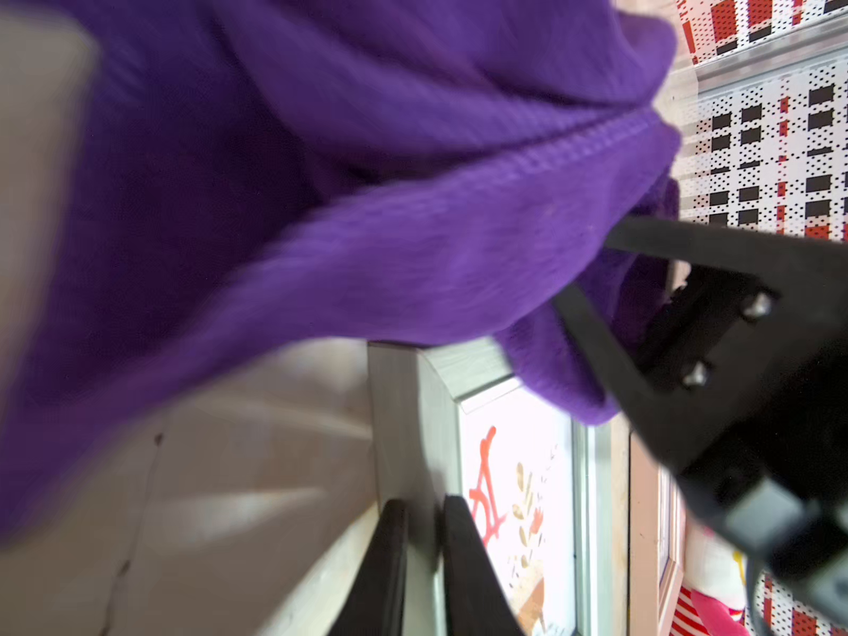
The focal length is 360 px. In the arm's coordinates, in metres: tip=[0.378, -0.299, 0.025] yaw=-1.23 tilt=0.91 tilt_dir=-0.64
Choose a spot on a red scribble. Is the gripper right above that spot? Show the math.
Red scribble: at (488, 509)
Going straight down, the gripper lands at: (385, 497)
Error right in the image ≈ 0.048 m
Error up in the image ≈ -0.020 m
Image right, in the arm's axes = (cos(yaw), sin(yaw)) = (cos(-1.23), sin(-1.23)) = (0.334, -0.942)
Image up, in the arm's axes = (-sin(yaw), cos(yaw)) = (0.942, 0.334)
Move = error right × image right + error up × image up = 0.048 × (0.334, -0.942) + (-0.020) × (0.942, 0.334) = (-0.003, -0.052) m
New position = tip + move = (0.378, -0.299) + (-0.003, -0.052) = (0.375, -0.351) m
Distance to move = √((-0.003)² + (-0.052)²) = 0.052 m
Lined up (within 0.02 m)? 0.052 ≥ 0.02, so no
